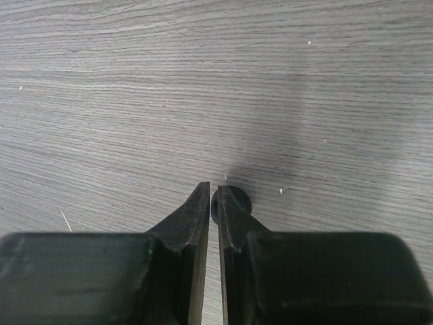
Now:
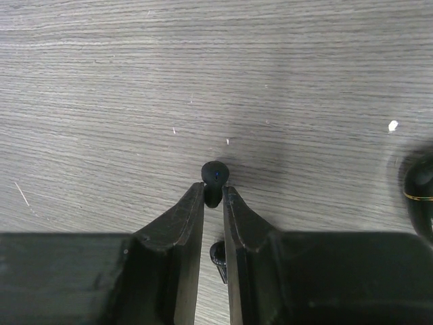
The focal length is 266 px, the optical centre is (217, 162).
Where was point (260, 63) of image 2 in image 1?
[319, 119]
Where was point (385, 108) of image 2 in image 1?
out of view
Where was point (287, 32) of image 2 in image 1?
[350, 91]
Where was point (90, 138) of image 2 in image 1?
[138, 176]
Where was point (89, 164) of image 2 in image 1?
[135, 201]
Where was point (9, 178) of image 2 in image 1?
[55, 206]
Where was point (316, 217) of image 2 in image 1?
hidden
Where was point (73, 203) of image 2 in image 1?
hidden
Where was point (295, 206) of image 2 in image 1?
hidden
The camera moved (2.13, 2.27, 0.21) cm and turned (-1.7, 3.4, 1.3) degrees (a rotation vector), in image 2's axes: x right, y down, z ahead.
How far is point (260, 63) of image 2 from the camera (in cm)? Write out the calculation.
Match in image 1: (319, 119)
Lens distortion: small
Without the rotation = (319, 119) rotated by (1.7, -3.4, -1.3) degrees = (301, 110)
Disparity in y = 110 - 63 = 47 px
Pixels from centre = 110 - 162 = -52 px
Depth = (focal length * move down - pixels from centre * move ahead) / disparity = (266 * 2.27 - (-52) * 0.21) / 47 = (603.82 - (-10.92)) / 47 = 614.74 / 47 = 13.1 cm
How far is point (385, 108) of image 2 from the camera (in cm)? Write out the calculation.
Match in image 1: out of view, so can't triangulate
Depth by eye ~ 11.9 cm
